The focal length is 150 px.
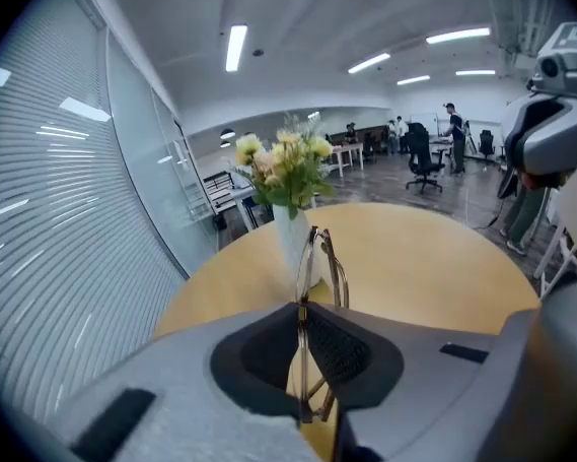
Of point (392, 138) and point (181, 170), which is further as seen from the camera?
point (392, 138)

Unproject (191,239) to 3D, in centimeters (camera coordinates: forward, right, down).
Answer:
(140.1, -96.9, 8.3)

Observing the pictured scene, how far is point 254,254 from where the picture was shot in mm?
530

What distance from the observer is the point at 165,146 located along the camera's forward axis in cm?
143.7

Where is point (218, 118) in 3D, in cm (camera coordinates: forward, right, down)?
(323.0, -183.1, -285.8)

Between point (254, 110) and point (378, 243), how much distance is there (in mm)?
4603

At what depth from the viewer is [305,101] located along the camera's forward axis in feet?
12.09

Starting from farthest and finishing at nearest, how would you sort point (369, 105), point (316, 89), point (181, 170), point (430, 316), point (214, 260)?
point (369, 105) > point (316, 89) > point (181, 170) > point (214, 260) > point (430, 316)

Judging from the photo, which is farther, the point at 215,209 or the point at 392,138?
the point at 392,138

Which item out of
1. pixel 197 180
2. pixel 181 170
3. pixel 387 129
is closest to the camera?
pixel 181 170

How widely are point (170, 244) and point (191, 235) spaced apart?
0.57 m

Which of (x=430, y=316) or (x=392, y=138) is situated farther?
(x=392, y=138)

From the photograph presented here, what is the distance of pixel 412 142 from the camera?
1.86m

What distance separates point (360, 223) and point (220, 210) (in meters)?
4.33

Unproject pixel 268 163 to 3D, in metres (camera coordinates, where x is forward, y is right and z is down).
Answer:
(0.211, -0.030, -0.097)

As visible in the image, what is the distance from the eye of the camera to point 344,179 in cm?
386.4

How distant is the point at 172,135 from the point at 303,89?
12.397 feet

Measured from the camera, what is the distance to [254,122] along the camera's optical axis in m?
4.25

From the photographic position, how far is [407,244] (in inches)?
13.67

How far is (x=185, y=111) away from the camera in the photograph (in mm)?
2806

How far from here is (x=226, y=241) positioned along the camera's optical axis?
8.533 ft

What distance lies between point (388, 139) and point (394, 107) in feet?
4.79

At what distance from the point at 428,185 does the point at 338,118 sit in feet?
12.44
